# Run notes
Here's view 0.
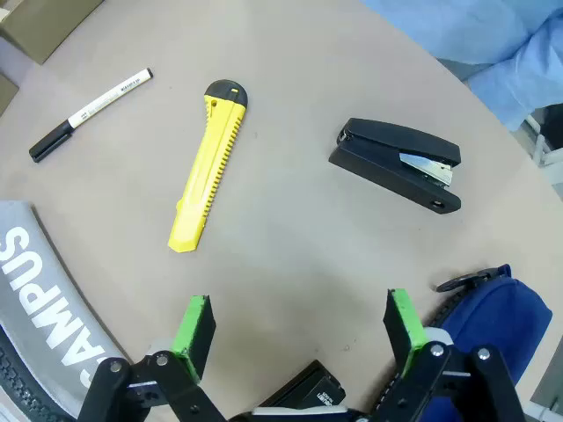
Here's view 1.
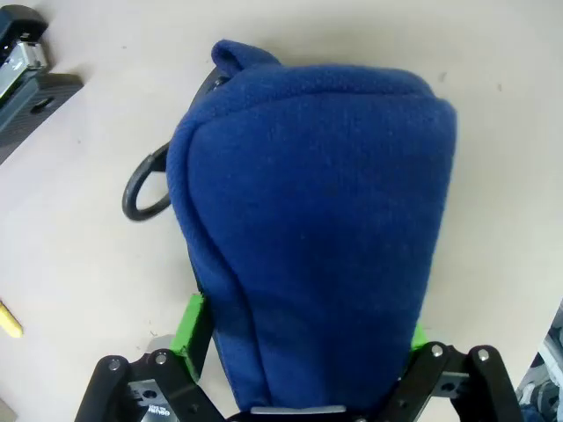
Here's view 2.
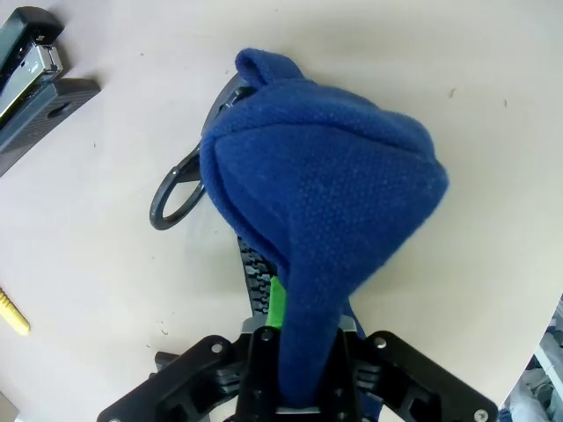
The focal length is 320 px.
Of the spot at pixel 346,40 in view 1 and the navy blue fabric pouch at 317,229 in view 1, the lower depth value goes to the navy blue fabric pouch at 317,229 in view 1.
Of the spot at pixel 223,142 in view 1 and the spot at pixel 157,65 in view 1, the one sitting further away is the spot at pixel 157,65 in view 1.
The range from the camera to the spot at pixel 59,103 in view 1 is 12.2 centimetres.
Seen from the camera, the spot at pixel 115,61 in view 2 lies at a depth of 12.2 centimetres.
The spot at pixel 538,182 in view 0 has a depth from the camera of 29.8 centimetres.
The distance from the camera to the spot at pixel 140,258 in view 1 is 16.0 centimetres.
